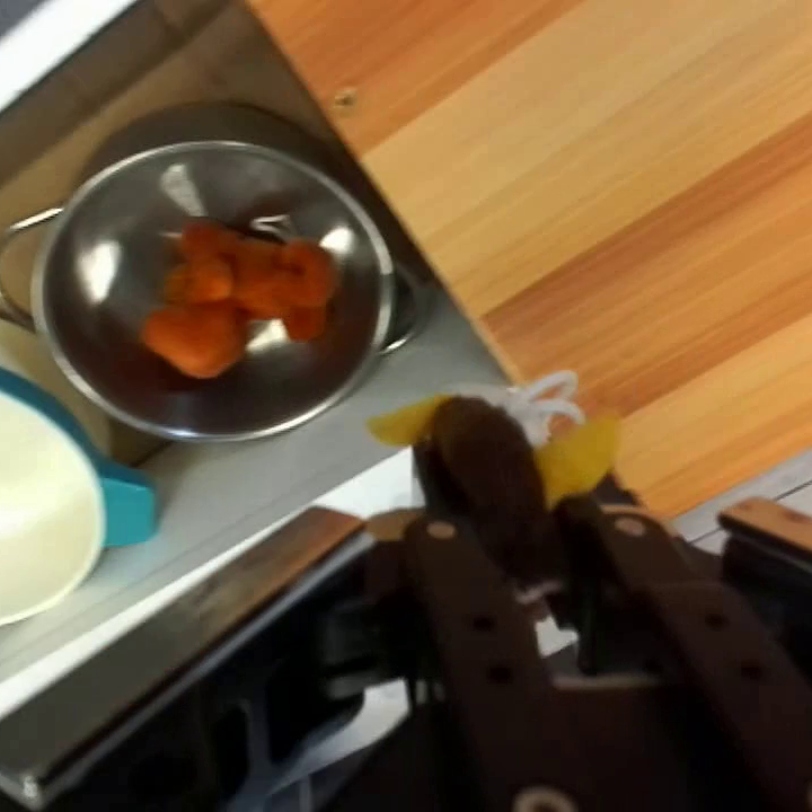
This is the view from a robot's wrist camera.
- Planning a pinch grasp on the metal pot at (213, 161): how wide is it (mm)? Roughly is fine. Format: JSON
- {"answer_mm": 121}
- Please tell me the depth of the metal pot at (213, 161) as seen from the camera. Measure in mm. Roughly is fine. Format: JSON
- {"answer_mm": 277}
